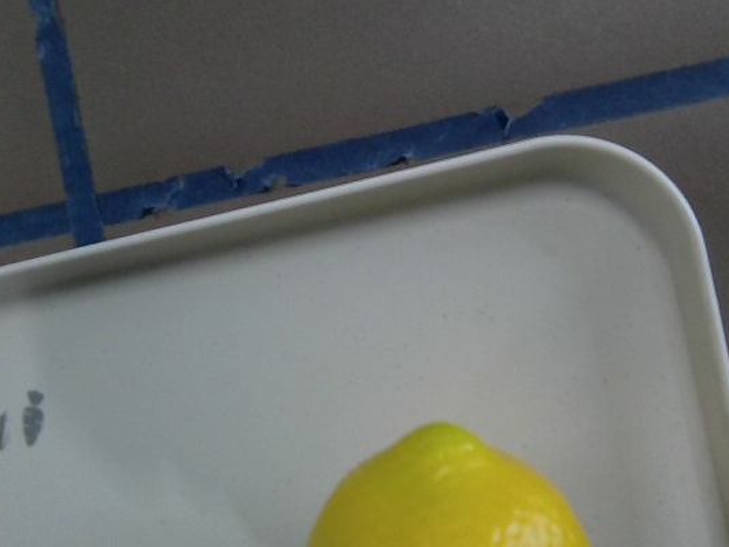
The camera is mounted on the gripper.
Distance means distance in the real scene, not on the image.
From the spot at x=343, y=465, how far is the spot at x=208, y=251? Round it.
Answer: 7 centimeters
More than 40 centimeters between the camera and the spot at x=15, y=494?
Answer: No
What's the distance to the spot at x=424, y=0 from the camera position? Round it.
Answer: 18 centimeters
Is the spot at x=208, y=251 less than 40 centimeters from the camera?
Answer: Yes
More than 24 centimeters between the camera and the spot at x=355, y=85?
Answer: No
